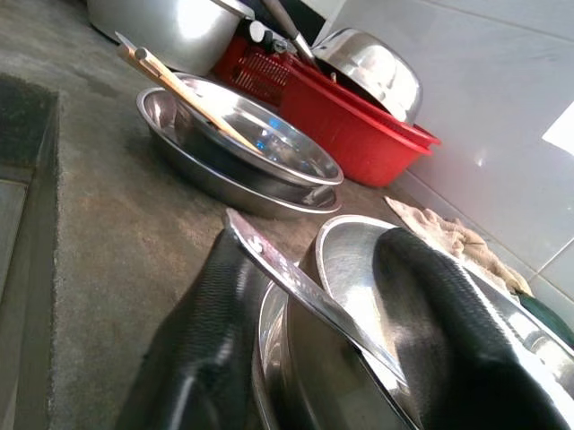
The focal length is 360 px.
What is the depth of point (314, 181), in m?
0.258
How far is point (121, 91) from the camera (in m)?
0.352
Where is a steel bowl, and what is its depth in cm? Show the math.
Position in the image: (352, 51)
Edges: (327, 37), (420, 102)
Span in pixels = sqrt((420 - 327)**2 + (102 - 37)**2) = 113 px
Actual span ~ 17.4 cm
Depth = focal length * actual span / span in pixels = 360 * 17.4 / 113 = 55.4 cm
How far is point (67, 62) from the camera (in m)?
0.346
